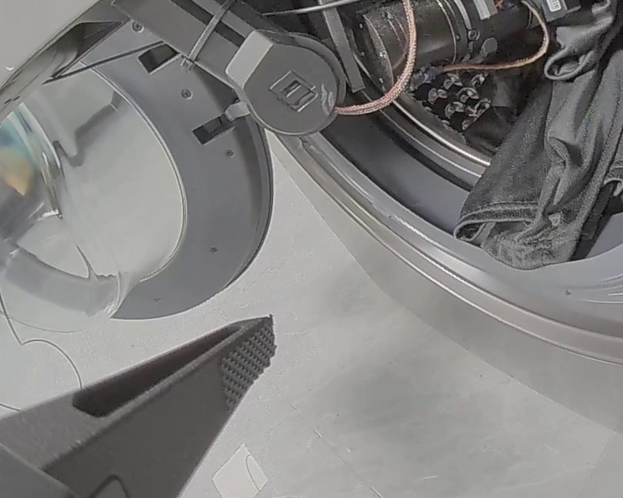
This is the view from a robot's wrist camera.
The distance from the camera to point (560, 360) is 29.2 centimeters.
The depth of point (106, 118) is 35.4 centimeters.
Comparing point (283, 378) with point (246, 194), the object at greater depth is point (283, 378).
Point (133, 191) lies at roughly 41.1 centimeters from the camera.
